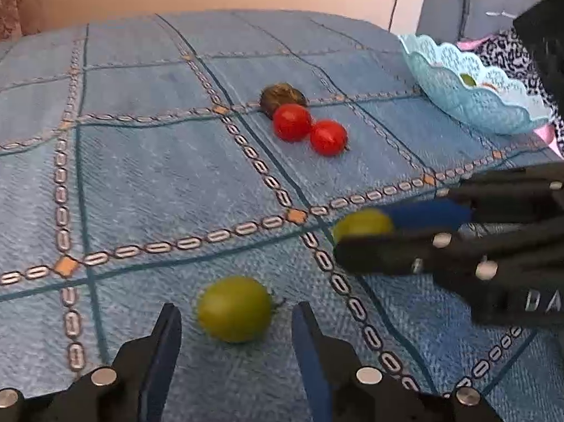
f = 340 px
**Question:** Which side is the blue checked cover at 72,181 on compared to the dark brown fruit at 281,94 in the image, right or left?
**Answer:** Left.

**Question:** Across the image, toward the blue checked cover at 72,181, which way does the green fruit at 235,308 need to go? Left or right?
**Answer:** Left.

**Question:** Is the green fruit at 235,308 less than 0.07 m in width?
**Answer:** Yes.

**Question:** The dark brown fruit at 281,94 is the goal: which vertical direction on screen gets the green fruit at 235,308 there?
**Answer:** Up.

